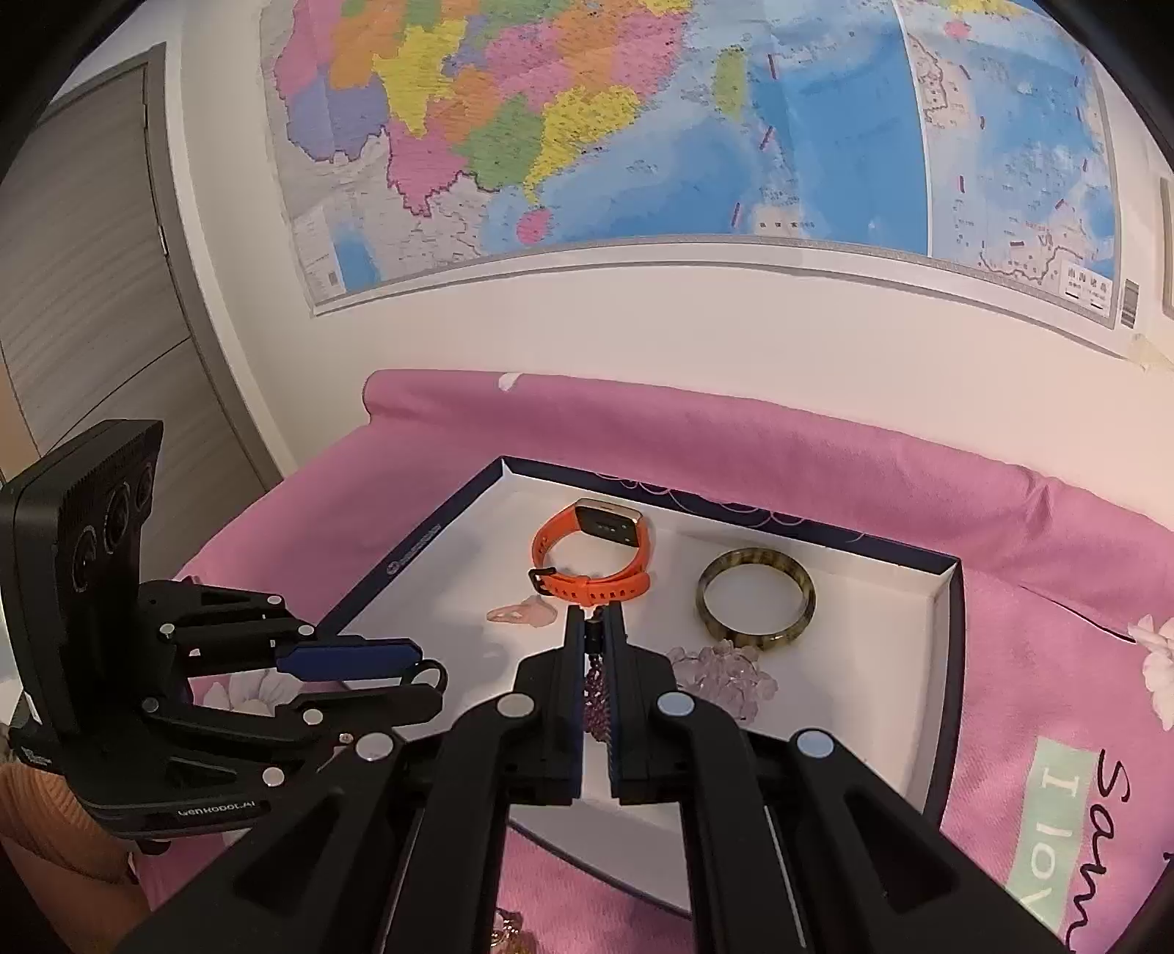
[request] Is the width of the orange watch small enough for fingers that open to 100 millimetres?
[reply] yes
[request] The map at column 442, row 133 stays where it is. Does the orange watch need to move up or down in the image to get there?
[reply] up
